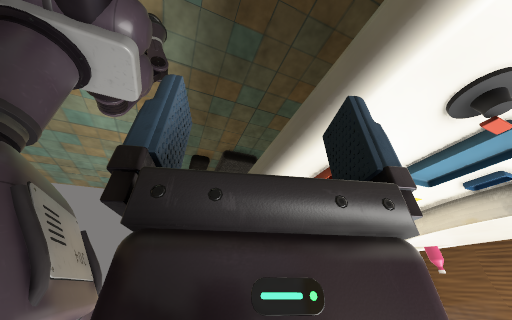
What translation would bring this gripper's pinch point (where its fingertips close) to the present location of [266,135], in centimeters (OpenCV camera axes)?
(8.6, -18.1, 157.8)

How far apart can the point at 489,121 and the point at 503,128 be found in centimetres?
3.7

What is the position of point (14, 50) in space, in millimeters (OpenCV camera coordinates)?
(-459, -208, 372)

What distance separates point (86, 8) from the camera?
1.405 ft

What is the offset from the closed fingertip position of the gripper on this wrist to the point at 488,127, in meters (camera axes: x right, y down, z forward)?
(0.342, -0.016, 0.165)

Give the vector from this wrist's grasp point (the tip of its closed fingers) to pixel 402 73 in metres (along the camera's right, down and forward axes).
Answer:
(0.192, -0.084, 0.136)

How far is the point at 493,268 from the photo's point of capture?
1.509 m

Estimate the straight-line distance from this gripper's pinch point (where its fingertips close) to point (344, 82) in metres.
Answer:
0.245

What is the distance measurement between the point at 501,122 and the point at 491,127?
11 mm

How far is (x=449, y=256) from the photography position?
5.757 feet

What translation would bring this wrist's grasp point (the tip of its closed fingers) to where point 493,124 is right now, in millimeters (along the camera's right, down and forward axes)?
(342, -20, 159)

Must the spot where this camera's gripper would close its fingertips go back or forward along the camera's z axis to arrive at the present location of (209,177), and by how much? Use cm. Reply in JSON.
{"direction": "back", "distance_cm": 6.1}

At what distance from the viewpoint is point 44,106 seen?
1.319 feet

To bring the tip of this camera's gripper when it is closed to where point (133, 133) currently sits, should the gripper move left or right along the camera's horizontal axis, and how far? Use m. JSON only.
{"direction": "left", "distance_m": 0.055}

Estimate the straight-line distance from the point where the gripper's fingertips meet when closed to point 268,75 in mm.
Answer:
1190

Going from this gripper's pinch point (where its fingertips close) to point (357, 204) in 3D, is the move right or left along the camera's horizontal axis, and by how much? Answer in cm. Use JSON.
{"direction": "right", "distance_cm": 3.0}

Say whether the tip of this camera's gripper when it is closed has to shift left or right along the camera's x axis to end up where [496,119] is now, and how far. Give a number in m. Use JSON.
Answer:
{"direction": "right", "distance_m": 0.337}

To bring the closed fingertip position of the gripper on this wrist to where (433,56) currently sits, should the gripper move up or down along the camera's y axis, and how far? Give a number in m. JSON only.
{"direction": "up", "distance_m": 0.096}

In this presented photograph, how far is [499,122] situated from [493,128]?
0.046 feet

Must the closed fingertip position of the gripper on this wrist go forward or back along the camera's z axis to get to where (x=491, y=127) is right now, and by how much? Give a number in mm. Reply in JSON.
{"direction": "forward", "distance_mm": 165}
